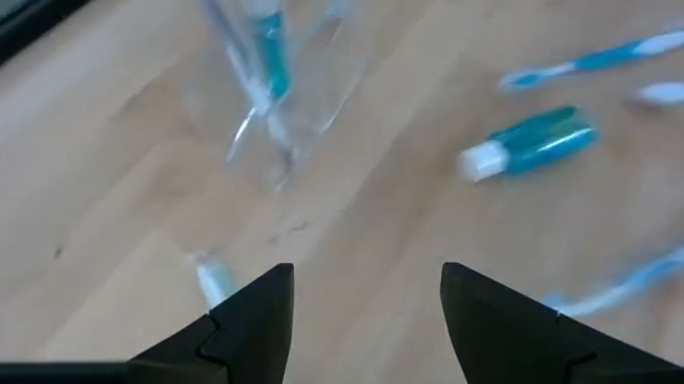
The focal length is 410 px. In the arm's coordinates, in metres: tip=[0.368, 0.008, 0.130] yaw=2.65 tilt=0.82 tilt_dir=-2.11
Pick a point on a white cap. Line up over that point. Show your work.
White cap: at (484, 158)
Going straight down, the gripper lands at: (337, 346)
Offset right in the image ~ 0.094 m
Offset up in the image ~ 0.112 m
Image right, in the arm's axes = (cos(yaw), sin(yaw)) = (cos(2.65), sin(2.65)) = (-0.882, 0.472)
Image up, in the arm's axes = (-sin(yaw), cos(yaw)) = (-0.472, -0.882)
Move = offset right * image right + offset up * image up = 0.094 * (-0.882, 0.472) + 0.112 * (-0.472, -0.882) = (-0.136, -0.054) m
Goal = tip + move = (0.368, 0.008) + (-0.136, -0.054) = (0.232, -0.046) m
Length of the move = sqrt((-0.136)**2 + (-0.054)**2) = 0.146 m
Lined up already (within 0.02 m)? 0.146 >= 0.02, so no
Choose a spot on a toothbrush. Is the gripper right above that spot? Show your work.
Toothbrush: at (637, 50)
Going straight down, the gripper lands at: (337, 346)
Offset right in the image ~ 0.238 m
Offset up in the image ~ 0.218 m
Image right, in the arm's axes = (cos(yaw), sin(yaw)) = (cos(2.65), sin(2.65)) = (-0.882, 0.472)
Image up, in the arm's axes = (-sin(yaw), cos(yaw)) = (-0.472, -0.882)
Move = offset right * image right + offset up * image up = 0.238 * (-0.882, 0.472) + 0.218 * (-0.472, -0.882) = (-0.313, -0.080) m
Goal = tip + move = (0.368, 0.008) + (-0.313, -0.080) = (0.055, -0.072) m
Length of the move = sqrt((-0.313)**2 + (-0.080)**2) = 0.323 m
Lined up (within 0.02 m)? 0.323 >= 0.02, so no
